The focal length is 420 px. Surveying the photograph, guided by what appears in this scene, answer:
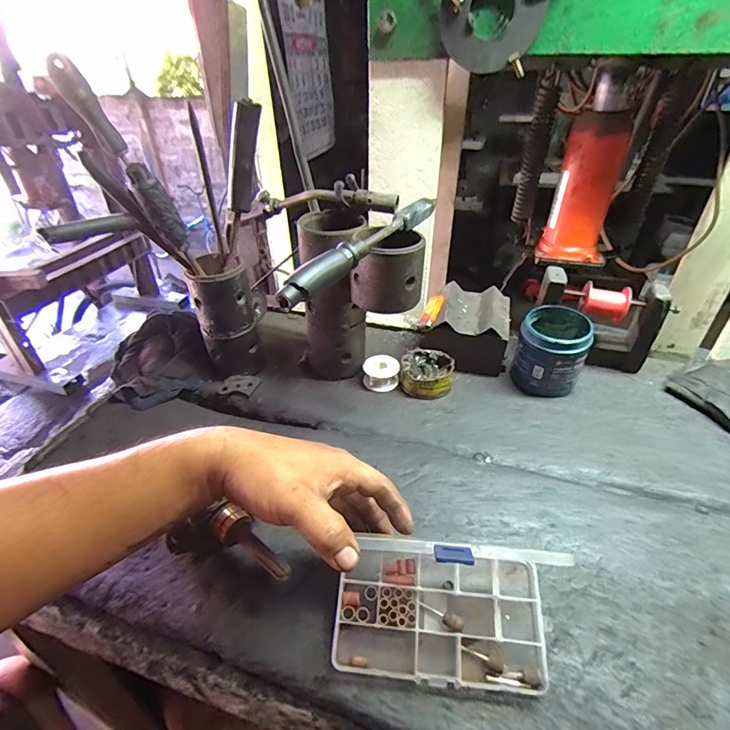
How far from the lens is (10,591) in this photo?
0.270m

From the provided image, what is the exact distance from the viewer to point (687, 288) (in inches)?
39.09

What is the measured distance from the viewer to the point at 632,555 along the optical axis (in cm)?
42.5

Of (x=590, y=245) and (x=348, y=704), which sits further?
(x=590, y=245)

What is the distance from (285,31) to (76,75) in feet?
6.406

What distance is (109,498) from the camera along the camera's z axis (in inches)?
11.28

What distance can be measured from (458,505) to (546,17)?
0.653 m

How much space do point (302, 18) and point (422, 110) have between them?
1875 mm

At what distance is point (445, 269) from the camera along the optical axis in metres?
1.161

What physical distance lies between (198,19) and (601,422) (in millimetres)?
1853

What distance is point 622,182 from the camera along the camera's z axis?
36.31 inches

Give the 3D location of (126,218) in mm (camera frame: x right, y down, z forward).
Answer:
(-263, -162, 461)

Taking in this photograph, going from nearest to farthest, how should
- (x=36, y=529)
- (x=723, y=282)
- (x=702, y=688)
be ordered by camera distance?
(x=36, y=529) < (x=702, y=688) < (x=723, y=282)

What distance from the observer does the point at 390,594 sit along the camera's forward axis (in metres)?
0.367

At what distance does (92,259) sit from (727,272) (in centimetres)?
286.4

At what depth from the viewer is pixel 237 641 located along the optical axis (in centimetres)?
36.8

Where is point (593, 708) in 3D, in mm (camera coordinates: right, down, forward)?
(179, 270, 328)

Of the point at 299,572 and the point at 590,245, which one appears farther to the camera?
the point at 590,245

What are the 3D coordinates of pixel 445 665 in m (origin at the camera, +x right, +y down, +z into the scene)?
(0.067, 0.251, 0.350)

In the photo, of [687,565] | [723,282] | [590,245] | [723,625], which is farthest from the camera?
[723,282]

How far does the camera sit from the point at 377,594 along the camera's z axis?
36.6cm

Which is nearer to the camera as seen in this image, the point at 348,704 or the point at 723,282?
the point at 348,704

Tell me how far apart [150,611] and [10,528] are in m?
0.179
